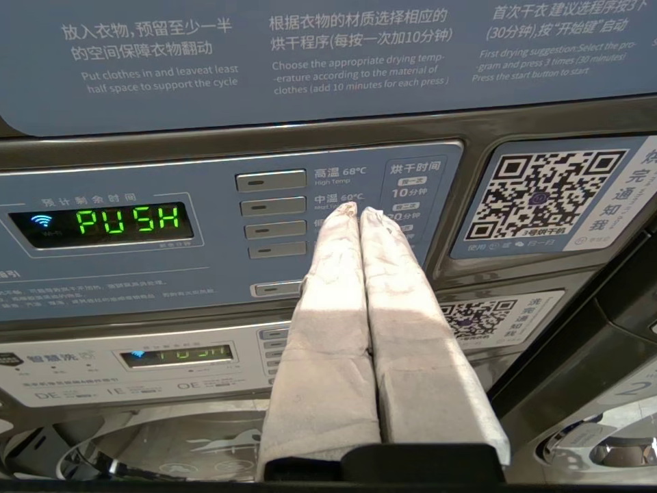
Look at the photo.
From one end to the other, the green PUSH display at (129, 220) is roughly 70 millimeters.
Of the two, the green PUSH display at (129, 220) and the QR sticker at (539, 196), the one nearest the camera is the green PUSH display.
